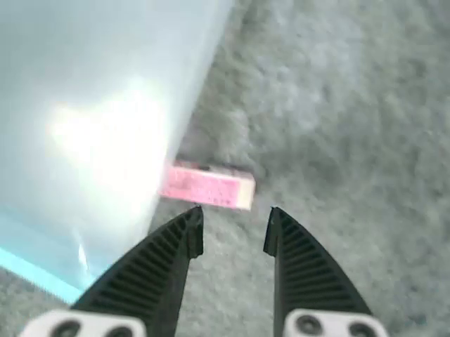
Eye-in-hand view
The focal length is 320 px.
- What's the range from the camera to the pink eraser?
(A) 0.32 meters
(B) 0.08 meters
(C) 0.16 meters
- (C)
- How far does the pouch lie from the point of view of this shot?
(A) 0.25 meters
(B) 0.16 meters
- (B)
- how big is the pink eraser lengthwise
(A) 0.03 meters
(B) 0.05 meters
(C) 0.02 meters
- (B)
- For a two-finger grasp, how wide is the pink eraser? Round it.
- 0.02 meters
